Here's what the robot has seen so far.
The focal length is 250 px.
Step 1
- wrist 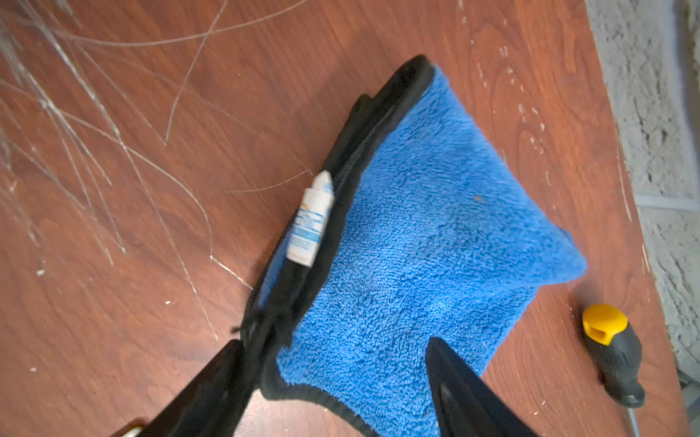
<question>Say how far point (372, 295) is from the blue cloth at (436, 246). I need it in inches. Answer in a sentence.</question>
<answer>distance from point (372, 295) to the blue cloth at (436, 246) is roughly 1.7 inches</answer>
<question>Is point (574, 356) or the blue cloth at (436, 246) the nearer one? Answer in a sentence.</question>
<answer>Of the two, point (574, 356) and the blue cloth at (436, 246), the one nearest the camera is the blue cloth at (436, 246).</answer>
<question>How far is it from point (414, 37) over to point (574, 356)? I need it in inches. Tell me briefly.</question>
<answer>The distance of point (414, 37) from point (574, 356) is about 9.7 inches.</answer>
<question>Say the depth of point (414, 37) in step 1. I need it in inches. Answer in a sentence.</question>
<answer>The estimated depth of point (414, 37) in step 1 from the camera is 5.1 inches.</answer>
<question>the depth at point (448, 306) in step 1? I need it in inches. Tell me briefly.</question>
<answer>Point (448, 306) in step 1 sits 5.7 inches from the camera.</answer>
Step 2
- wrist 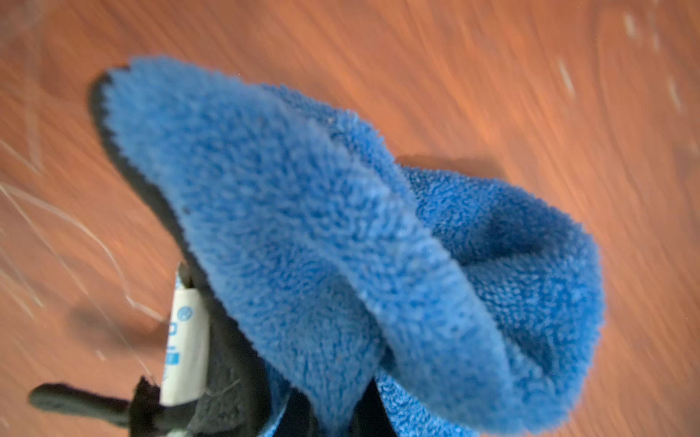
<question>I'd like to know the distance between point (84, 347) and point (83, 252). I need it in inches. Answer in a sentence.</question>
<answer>The direct distance between point (84, 347) and point (83, 252) works out to 1.7 inches.</answer>
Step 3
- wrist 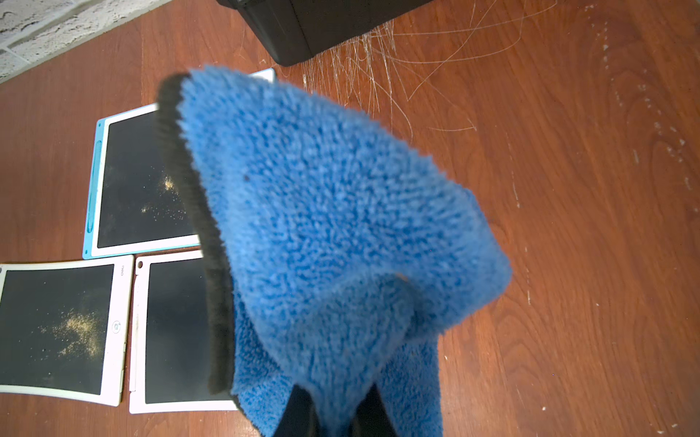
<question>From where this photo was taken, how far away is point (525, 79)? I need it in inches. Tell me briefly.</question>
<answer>The z-distance from the camera to point (525, 79) is 8.9 inches.</answer>
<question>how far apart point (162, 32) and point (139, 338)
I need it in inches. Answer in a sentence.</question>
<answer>Measured point to point, point (162, 32) and point (139, 338) are 15.3 inches apart.</answer>
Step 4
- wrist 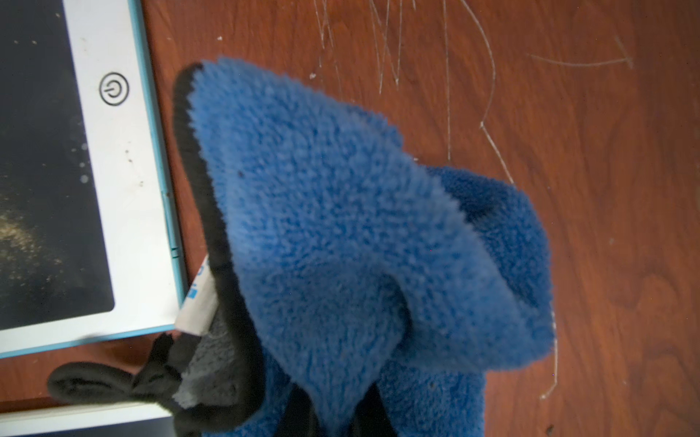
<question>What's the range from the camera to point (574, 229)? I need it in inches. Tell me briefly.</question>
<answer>The camera is separated from point (574, 229) by 4.2 inches.</answer>
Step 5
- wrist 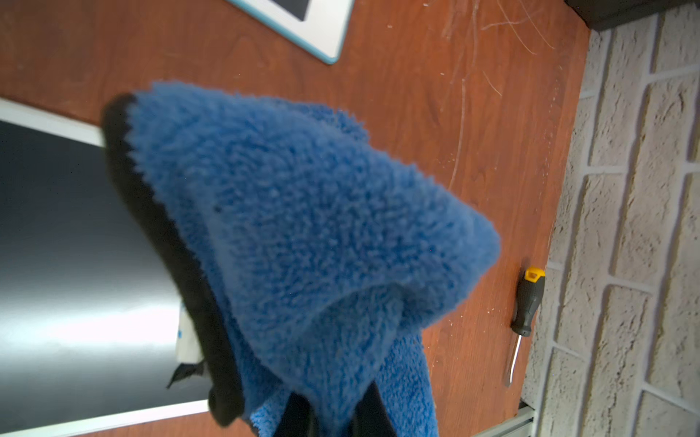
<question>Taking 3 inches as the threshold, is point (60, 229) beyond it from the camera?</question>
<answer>Yes</answer>
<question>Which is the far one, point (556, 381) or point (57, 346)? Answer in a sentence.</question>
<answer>Of point (556, 381) and point (57, 346), the one with the larger depth is point (556, 381).</answer>
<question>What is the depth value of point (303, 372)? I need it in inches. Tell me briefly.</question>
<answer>Point (303, 372) sits 2.5 inches from the camera.</answer>
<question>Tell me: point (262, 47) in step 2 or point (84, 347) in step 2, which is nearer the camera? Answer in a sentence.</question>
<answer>Of point (262, 47) in step 2 and point (84, 347) in step 2, the one in front from the camera's view is point (262, 47) in step 2.</answer>
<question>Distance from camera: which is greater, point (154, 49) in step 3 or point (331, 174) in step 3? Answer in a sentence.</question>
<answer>Comparing how far point (154, 49) in step 3 and point (331, 174) in step 3 are from the camera, the farther is point (154, 49) in step 3.</answer>
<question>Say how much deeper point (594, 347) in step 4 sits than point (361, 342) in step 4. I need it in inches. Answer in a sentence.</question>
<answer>Depth-wise, point (594, 347) in step 4 exceeds point (361, 342) in step 4 by 1.3 inches.</answer>
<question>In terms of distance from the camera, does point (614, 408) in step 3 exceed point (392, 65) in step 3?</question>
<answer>No</answer>
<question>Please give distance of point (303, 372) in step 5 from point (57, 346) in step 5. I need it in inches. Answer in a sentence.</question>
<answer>The real-world distance between point (303, 372) in step 5 and point (57, 346) in step 5 is approximately 5.8 inches.</answer>
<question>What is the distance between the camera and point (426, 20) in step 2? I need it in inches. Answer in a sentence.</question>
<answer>The photo places point (426, 20) in step 2 at a depth of 3.0 inches.</answer>
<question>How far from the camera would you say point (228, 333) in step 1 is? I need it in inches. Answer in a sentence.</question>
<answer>From the lens, point (228, 333) in step 1 is about 5.3 inches away.</answer>
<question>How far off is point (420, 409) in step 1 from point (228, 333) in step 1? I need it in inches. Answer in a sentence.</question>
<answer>The real-world distance between point (228, 333) in step 1 and point (420, 409) in step 1 is approximately 4.8 inches.</answer>
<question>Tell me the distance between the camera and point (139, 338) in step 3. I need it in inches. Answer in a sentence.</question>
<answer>By my estimate, point (139, 338) in step 3 is 10.9 inches from the camera.</answer>
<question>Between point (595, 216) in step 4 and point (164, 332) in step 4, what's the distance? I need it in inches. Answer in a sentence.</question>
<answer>The 3D distance between point (595, 216) in step 4 and point (164, 332) in step 4 comes to 7.5 inches.</answer>
